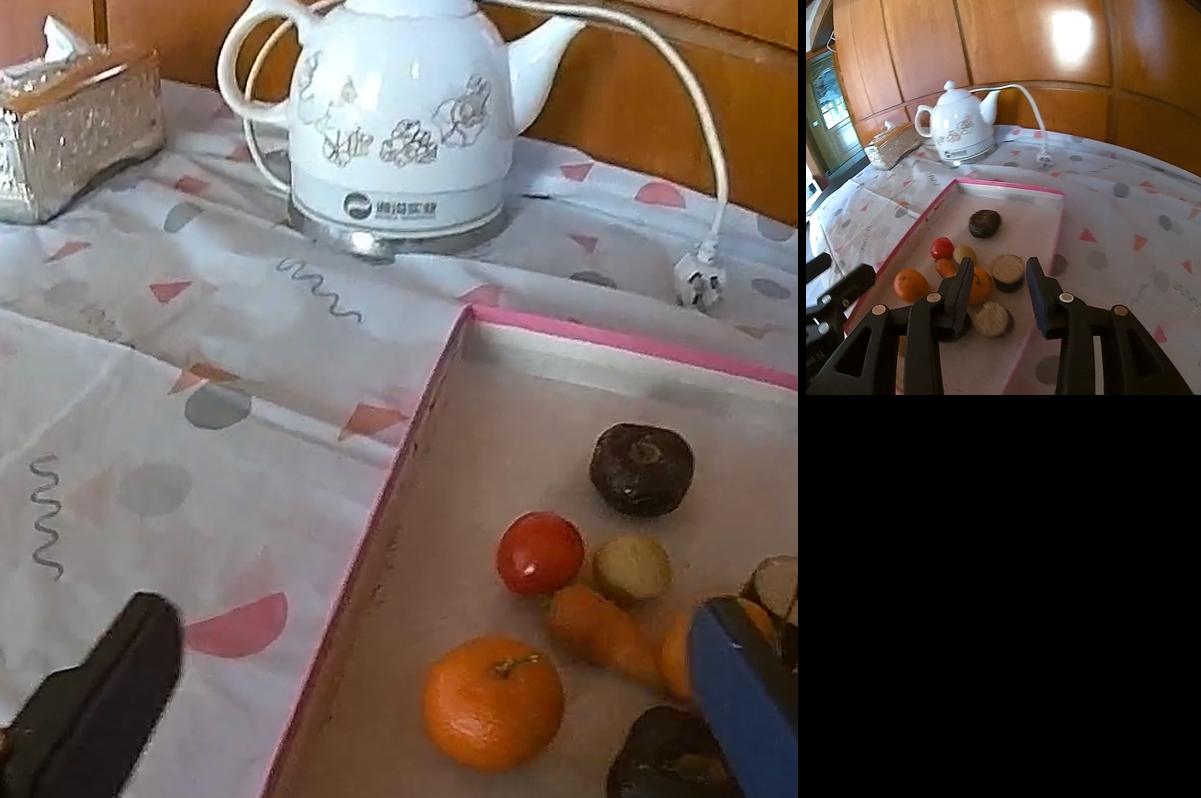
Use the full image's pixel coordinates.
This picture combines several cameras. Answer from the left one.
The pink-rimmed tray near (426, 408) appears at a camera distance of 27.5 centimeters.
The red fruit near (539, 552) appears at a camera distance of 21.9 centimeters.
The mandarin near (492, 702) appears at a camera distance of 16.5 centimeters.
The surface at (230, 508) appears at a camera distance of 26.0 centimeters.
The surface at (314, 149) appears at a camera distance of 40.4 centimeters.
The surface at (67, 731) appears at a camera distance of 7.2 centimeters.
